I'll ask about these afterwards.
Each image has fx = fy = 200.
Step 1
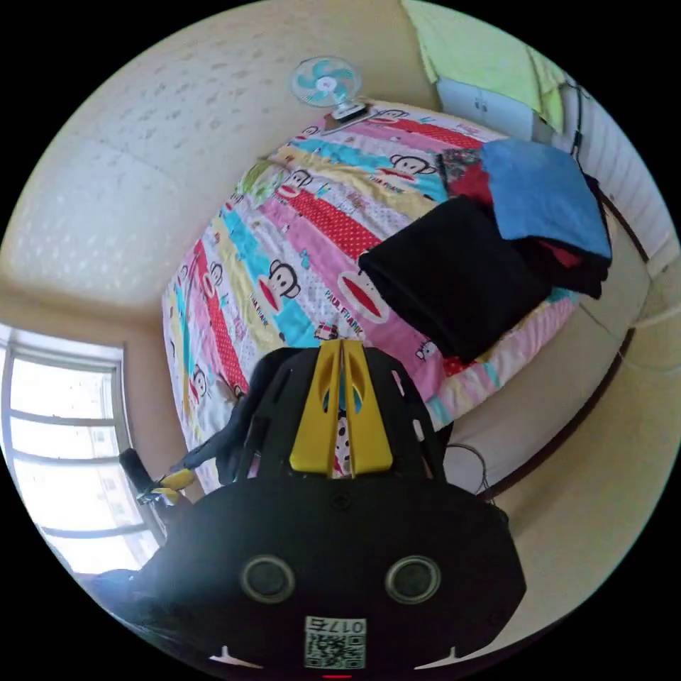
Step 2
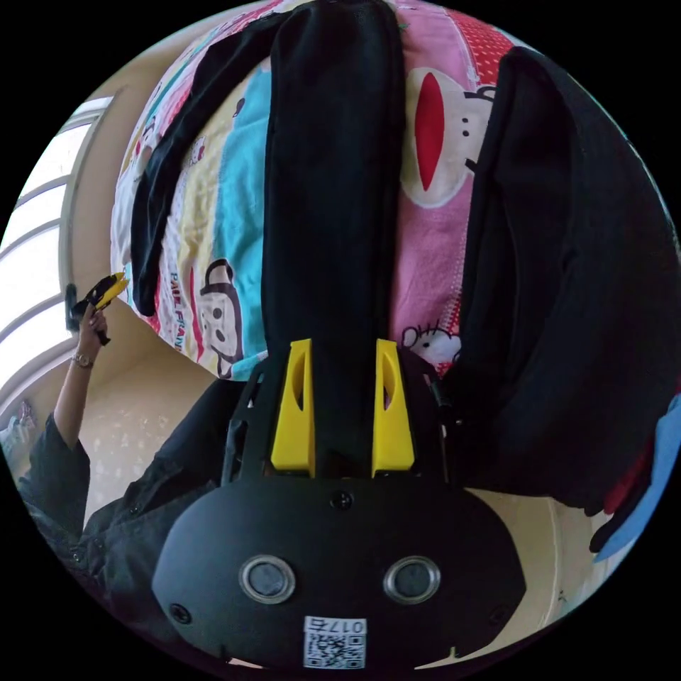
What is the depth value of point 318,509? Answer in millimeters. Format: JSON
{"result_mm": 42}
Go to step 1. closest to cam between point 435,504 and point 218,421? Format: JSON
{"result": "point 435,504"}
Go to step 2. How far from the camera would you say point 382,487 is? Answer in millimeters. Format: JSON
{"result_mm": 48}
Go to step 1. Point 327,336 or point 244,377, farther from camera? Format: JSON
{"result": "point 244,377"}
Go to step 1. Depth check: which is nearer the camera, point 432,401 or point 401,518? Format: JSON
{"result": "point 401,518"}
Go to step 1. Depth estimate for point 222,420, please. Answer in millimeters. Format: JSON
{"result_mm": 556}
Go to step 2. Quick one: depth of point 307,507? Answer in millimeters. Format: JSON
{"result_mm": 43}
